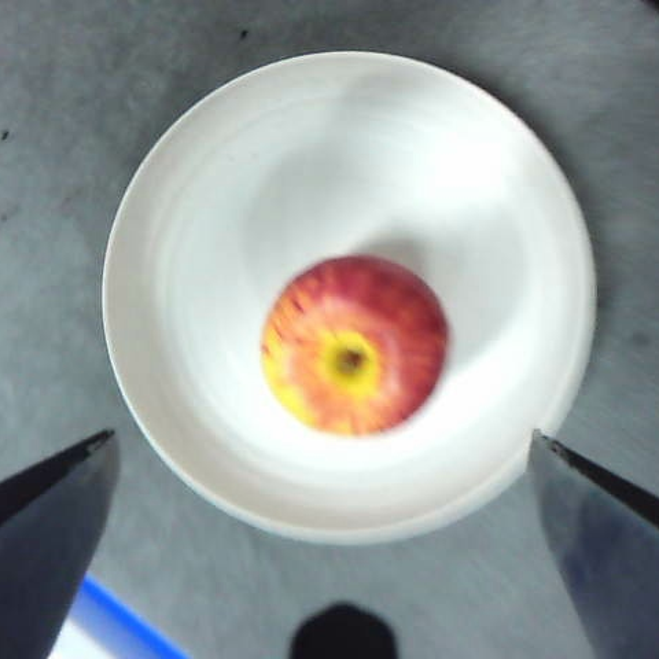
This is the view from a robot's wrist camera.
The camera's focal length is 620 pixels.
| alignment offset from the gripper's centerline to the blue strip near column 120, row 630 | left by 4 inches and down by 7 inches |
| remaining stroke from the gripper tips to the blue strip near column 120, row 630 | 5 inches |
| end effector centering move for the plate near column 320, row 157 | left by 0 inches and up by 2 inches |
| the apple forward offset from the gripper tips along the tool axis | 3 inches |
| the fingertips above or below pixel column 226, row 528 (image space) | above |
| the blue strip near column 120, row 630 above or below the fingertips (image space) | below |
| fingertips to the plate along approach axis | 6 inches |
